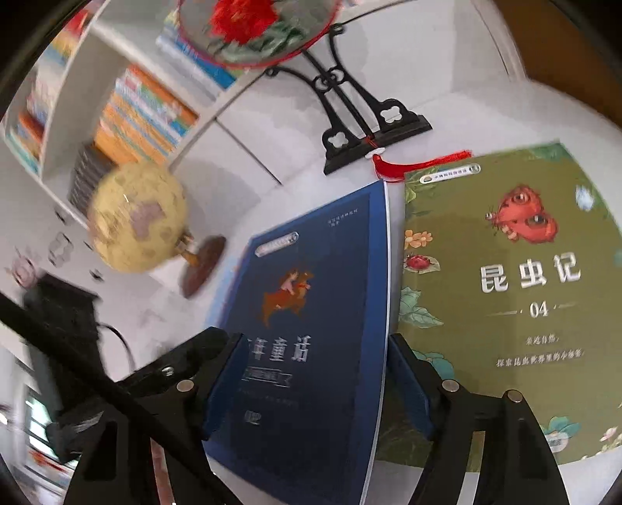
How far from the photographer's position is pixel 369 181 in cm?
24.0

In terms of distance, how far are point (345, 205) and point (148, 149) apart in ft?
1.51

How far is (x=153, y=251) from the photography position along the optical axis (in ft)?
0.98

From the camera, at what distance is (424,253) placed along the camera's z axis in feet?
0.48

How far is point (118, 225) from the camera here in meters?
0.24

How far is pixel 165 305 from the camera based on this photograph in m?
0.48

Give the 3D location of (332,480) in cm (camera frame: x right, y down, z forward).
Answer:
(0.9, 9.6, 8.1)

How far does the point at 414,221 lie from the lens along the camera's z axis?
0.16 meters

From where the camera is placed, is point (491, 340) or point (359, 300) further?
point (359, 300)

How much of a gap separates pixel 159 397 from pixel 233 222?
1.430 ft

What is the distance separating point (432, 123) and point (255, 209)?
12.60 inches

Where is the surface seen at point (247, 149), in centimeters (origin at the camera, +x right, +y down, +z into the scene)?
(-11.2, -21.1, 35.1)

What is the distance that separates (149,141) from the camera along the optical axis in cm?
34.5

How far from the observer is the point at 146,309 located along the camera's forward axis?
62.3cm

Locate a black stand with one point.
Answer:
[350, 127]

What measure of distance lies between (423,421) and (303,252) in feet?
0.49

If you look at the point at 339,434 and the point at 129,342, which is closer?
the point at 339,434

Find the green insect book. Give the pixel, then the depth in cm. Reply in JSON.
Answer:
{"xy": [506, 291], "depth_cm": 9.8}

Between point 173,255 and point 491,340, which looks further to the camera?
point 173,255
